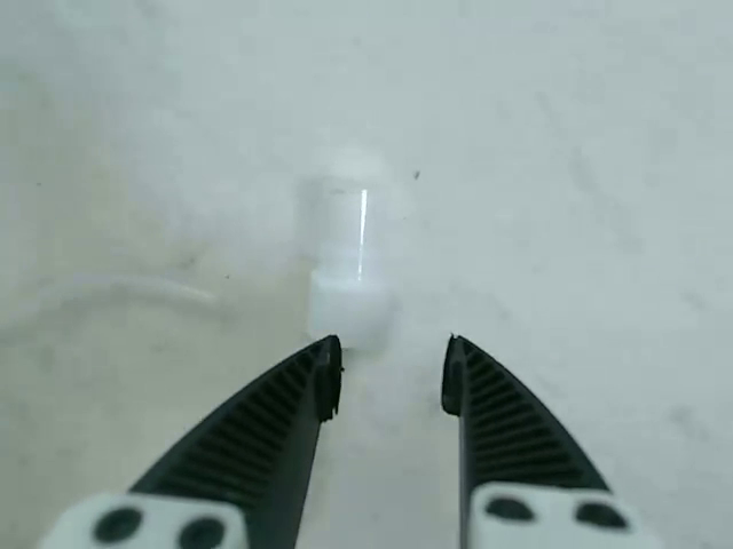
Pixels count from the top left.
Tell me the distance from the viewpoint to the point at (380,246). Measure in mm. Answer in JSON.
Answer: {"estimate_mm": 151}
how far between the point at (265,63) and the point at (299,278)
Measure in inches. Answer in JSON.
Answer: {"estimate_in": 2.4}
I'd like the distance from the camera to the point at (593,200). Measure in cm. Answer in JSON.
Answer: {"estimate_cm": 14.4}
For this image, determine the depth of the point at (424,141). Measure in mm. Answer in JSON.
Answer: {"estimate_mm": 142}
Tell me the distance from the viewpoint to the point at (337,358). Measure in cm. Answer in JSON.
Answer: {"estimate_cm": 13.2}
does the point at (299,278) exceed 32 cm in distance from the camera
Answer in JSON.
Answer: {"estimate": false}
